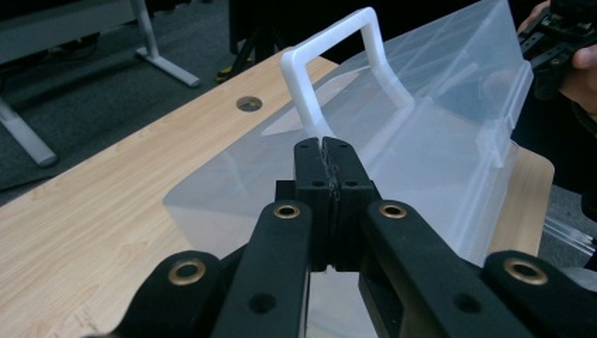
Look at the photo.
Depth to the spot at (x=130, y=133), please. Give it in m.
1.43m
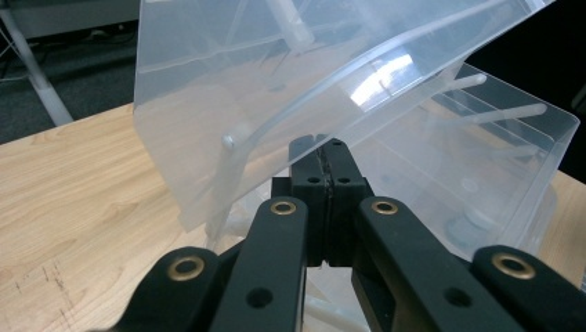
Depth to the spot at (x=563, y=227), please. Give it in m.
0.41m
